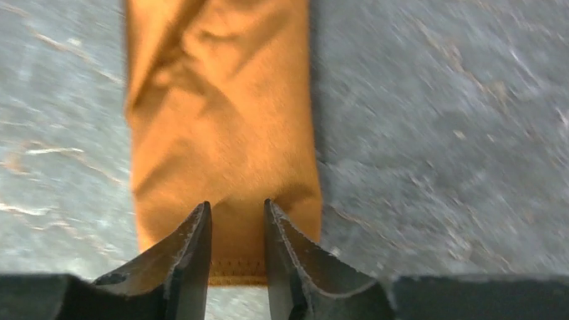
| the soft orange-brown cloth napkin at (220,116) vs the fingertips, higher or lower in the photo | higher |
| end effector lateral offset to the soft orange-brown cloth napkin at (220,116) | left by 0.3 in |
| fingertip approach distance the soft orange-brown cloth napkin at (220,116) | 1.5 in |
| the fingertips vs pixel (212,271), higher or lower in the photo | higher |
